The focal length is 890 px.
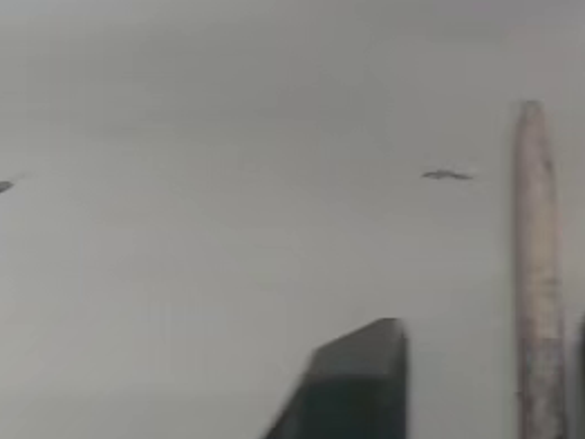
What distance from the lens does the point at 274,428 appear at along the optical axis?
7.9cm

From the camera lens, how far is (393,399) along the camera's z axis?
0.270ft

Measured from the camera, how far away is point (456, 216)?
0.107 metres

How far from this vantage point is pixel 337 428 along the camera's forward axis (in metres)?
0.076

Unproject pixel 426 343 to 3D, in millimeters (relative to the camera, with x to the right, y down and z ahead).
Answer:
(15, 14, 98)

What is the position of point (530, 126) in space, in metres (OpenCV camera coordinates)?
(0.031, -0.012, 0.112)

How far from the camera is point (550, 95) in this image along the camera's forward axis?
0.116m

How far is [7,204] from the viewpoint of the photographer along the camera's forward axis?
0.122m

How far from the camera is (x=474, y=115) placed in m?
0.116

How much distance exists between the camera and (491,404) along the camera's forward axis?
0.093 meters

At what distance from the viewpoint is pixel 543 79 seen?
11.8cm

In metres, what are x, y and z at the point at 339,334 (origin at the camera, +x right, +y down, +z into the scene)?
(0.005, 0.013, 0.100)
